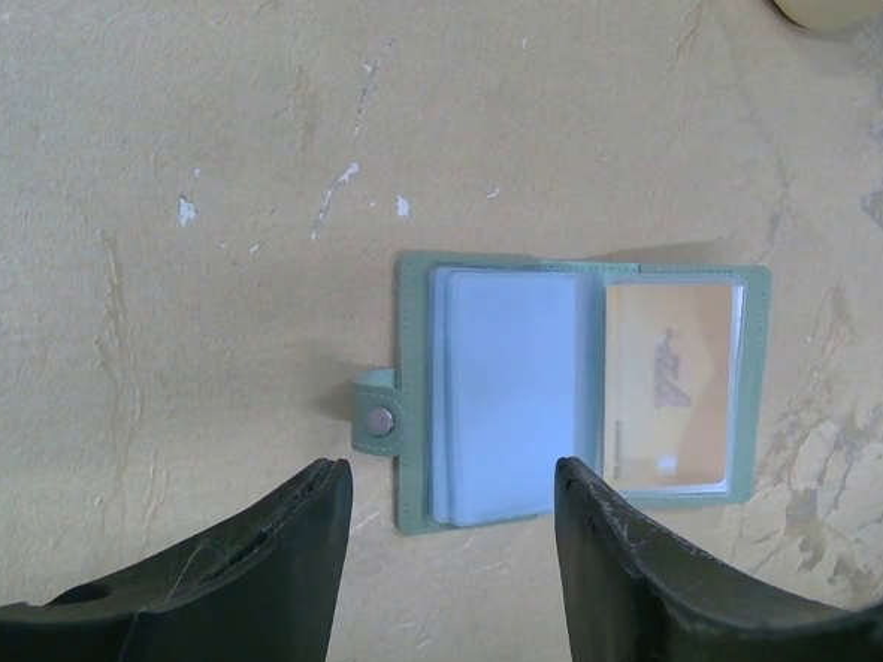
**If the camera image were mistakenly flipped horizontally, would the tan card at (671, 320) appear to the left or right of the gripper?
[1] right
[2] left**
2

**Moving sideways at a steady speed, the tan card at (671, 320) would exit the picture quickest by heading which way, left or right?
[1] left
[2] right**
2

